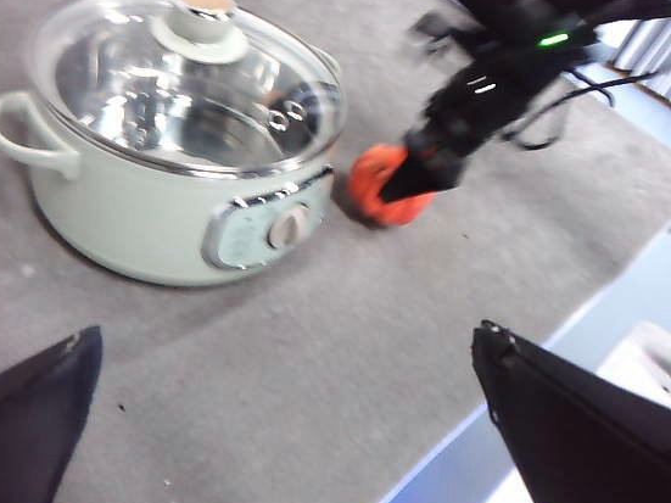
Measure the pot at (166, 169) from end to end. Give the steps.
Physical size ≈ 24.9 cm
Edges: (23, 49), (320, 221)
Apparent size = √((320 − 23)² + (221 − 49)²) = 343 px
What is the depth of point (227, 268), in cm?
41.5
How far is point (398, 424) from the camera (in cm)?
41.6
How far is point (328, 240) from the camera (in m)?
0.538
